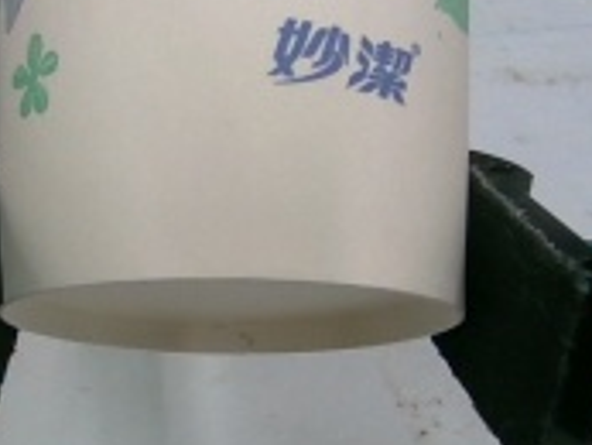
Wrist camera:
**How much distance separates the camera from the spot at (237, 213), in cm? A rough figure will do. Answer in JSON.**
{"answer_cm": 8}

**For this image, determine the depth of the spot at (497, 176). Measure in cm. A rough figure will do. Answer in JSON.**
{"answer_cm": 10}

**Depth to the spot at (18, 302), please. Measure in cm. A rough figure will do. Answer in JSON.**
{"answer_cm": 9}

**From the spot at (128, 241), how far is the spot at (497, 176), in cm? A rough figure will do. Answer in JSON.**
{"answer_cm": 5}

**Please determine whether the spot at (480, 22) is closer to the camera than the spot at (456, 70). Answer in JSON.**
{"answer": false}

